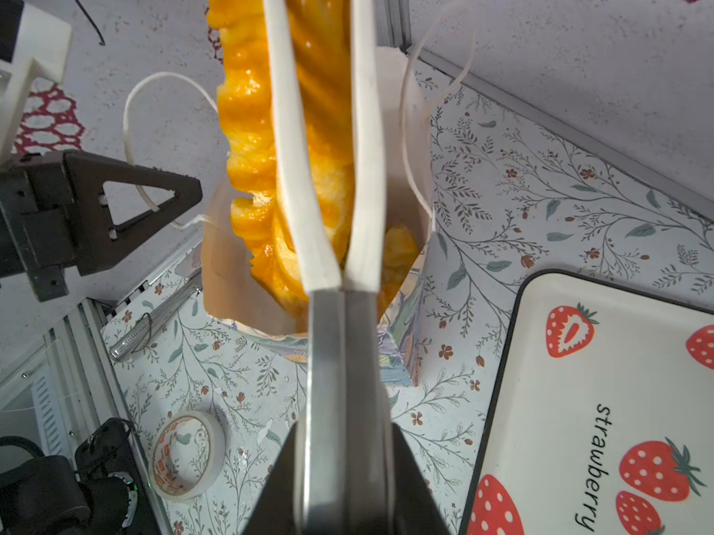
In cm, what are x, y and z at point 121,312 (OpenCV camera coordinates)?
(-38.9, 6.8, 56.1)

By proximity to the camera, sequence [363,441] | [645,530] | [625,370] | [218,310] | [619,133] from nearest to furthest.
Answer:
[363,441], [218,310], [645,530], [625,370], [619,133]

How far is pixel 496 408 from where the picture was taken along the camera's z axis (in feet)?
1.247

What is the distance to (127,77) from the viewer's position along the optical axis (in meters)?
0.425

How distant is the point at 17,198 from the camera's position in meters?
0.163

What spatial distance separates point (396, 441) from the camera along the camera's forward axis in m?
0.086

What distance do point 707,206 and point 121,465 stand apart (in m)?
0.806

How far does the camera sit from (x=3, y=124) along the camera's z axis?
0.165 metres

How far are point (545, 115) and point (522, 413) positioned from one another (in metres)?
0.408

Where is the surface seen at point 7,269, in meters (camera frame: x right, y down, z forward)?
(-0.189, 0.001, 0.180)

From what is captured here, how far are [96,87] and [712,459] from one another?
76.1cm

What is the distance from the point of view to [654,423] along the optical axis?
35.9cm

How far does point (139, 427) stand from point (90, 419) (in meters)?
0.085

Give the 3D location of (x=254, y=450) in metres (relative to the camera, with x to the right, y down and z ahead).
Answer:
(-0.128, 0.212, 0.438)

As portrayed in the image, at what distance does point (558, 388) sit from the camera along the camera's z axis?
1.269ft

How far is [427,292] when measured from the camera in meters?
0.459

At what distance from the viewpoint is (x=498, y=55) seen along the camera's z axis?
1.734 feet

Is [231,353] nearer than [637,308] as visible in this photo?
No

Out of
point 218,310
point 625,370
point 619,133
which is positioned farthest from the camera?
point 619,133

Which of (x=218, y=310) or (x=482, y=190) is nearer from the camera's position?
(x=218, y=310)

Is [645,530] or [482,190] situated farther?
[482,190]

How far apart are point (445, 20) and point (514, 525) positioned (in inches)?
25.63

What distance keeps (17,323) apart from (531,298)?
29.78 inches
